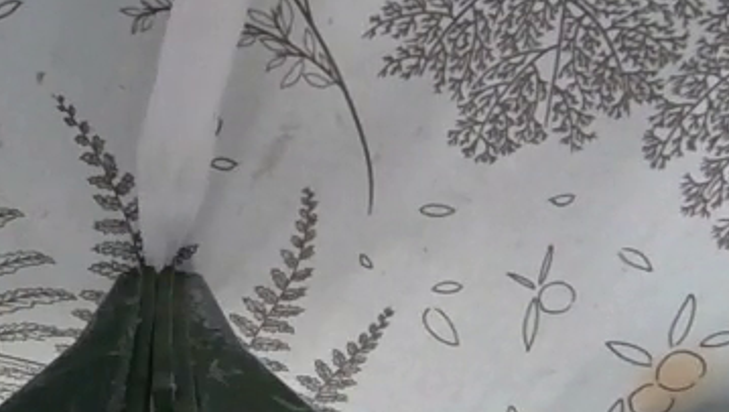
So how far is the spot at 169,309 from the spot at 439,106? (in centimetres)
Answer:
about 5.5 cm
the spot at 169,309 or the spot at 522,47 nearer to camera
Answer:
the spot at 169,309
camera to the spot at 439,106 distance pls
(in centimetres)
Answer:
about 14.5 cm
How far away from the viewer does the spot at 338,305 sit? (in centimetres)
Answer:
about 15.7 cm
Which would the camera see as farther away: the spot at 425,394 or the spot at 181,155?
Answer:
the spot at 425,394
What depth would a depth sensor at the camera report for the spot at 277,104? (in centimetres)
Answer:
about 13.8 cm
